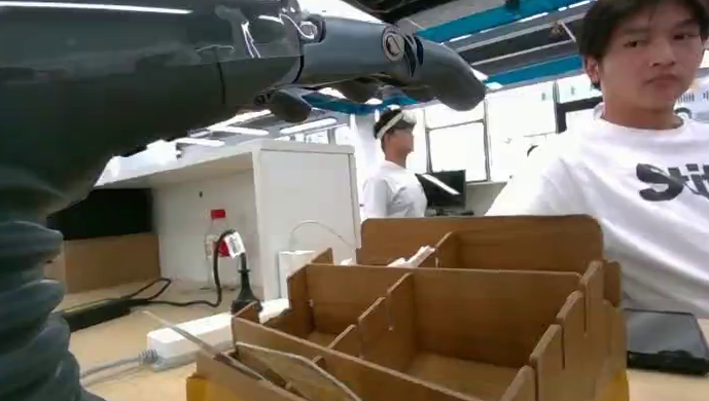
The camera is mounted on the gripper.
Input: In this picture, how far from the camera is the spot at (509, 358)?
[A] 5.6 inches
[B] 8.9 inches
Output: B
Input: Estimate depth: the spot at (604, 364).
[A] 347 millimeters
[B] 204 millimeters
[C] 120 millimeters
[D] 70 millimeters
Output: B
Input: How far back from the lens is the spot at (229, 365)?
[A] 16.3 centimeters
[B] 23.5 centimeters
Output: B
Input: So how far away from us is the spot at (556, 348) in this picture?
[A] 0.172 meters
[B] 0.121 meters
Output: A
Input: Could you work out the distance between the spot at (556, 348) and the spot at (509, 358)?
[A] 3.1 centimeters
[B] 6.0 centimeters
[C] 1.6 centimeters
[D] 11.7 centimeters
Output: B
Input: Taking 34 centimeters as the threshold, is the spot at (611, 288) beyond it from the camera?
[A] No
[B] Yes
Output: A
